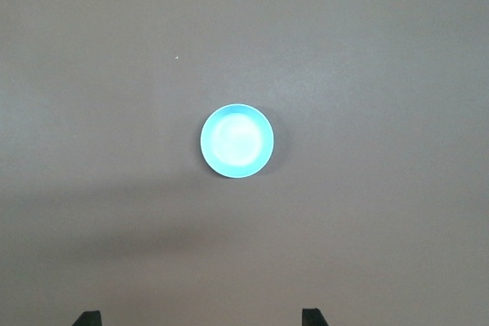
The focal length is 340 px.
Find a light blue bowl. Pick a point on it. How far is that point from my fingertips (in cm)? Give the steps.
Where the fingertips would meet: pixel (202, 315), depth ≈ 16.4 cm
Light blue bowl: pixel (237, 133), depth ≈ 58.8 cm
Ahead = object depth − fingertip depth = 58.8 − 16.4 = 42.4 cm
Right of the fingertips ≈ 3.2 cm
Down from the fingertips ≈ -16.0 cm
Distance = √(ahead² + right² + down²) = √(42.4² + 3.2² + (-16.0)²) = 45.4 cm
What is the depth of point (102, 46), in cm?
57.4
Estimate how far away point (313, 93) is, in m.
0.58
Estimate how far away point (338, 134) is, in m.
0.60
